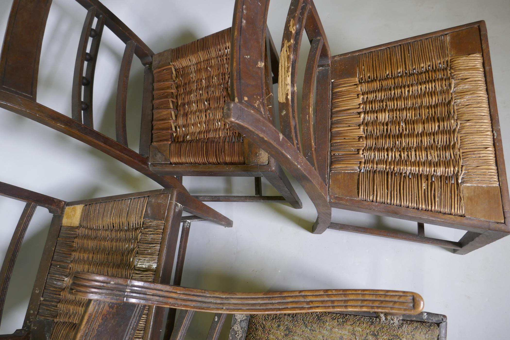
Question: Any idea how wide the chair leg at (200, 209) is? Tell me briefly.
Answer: Something like 0.043 m.

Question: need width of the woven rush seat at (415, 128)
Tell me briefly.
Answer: I'd put it at 0.434 m.

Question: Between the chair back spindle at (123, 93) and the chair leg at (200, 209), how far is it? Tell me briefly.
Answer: About 0.417 m apart.

